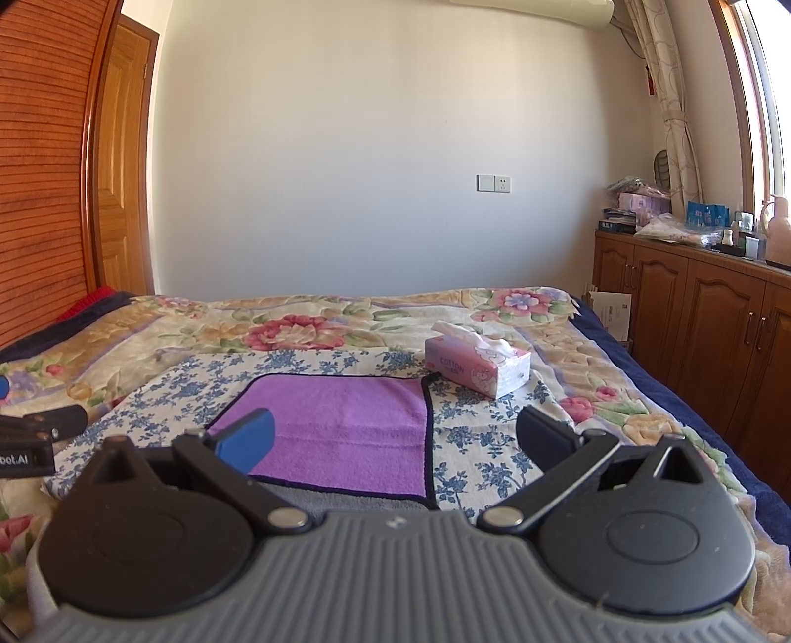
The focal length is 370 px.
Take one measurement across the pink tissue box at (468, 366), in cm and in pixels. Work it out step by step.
Real size ~ 17.8 cm
Opposite edges: (425, 358), (529, 378)
Apparent size = sqrt((529 - 425)**2 + (378 - 358)**2) = 106 px
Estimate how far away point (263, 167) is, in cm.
173.0
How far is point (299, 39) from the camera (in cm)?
150.8
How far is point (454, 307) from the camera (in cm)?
105.0
